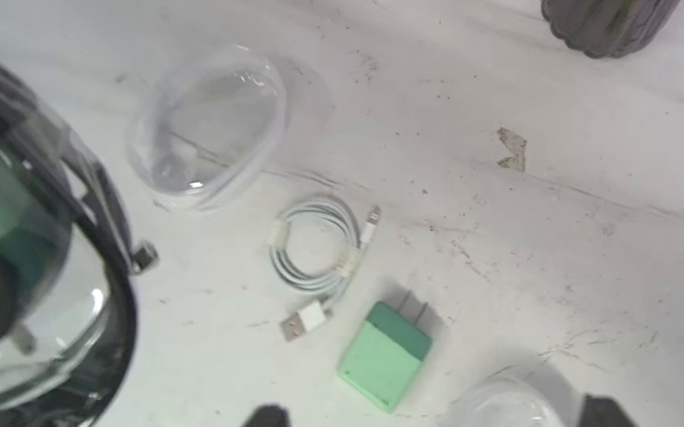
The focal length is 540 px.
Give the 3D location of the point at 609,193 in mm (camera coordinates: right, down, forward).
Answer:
(199, -13, 376)

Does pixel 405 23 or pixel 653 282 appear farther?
pixel 405 23

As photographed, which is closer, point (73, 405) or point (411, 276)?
point (73, 405)

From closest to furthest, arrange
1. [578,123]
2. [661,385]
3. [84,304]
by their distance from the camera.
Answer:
[84,304], [661,385], [578,123]

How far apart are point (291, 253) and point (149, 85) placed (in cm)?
14.8

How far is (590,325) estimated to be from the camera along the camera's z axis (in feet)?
1.174

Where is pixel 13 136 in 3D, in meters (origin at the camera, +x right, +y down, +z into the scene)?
(-0.067, -0.016, 0.124)

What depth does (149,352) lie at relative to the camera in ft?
1.167

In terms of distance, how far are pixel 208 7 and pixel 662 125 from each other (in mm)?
360

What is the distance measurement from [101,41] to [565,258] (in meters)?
0.355

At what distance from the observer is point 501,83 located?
1.289 feet

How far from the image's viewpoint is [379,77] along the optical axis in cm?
39.3

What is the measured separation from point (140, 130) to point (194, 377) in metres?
0.148

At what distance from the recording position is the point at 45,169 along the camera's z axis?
0.427 feet

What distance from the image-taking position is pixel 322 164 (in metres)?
0.379

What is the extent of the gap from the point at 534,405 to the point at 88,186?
303mm

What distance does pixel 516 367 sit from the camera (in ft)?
1.159

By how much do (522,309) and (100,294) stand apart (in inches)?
11.05

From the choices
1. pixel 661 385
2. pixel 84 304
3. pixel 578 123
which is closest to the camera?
pixel 84 304

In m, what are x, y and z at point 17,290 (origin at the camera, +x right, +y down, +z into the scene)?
(-0.065, 0.013, 0.128)

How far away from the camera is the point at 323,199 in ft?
1.226

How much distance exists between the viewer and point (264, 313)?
36.0 cm

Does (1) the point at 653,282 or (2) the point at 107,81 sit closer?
(1) the point at 653,282
